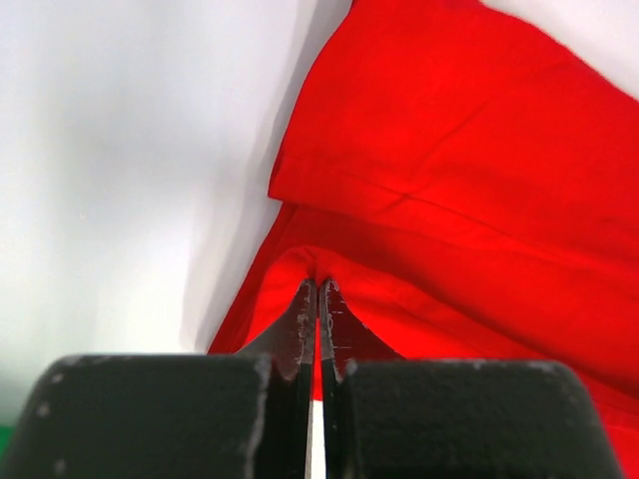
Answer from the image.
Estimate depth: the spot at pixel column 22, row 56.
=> Maybe 5.9 in.
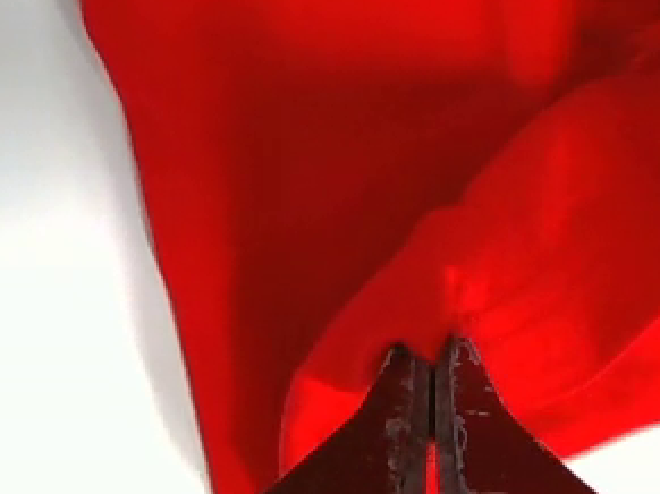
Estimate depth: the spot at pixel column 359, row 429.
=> Maybe 4.0 in.
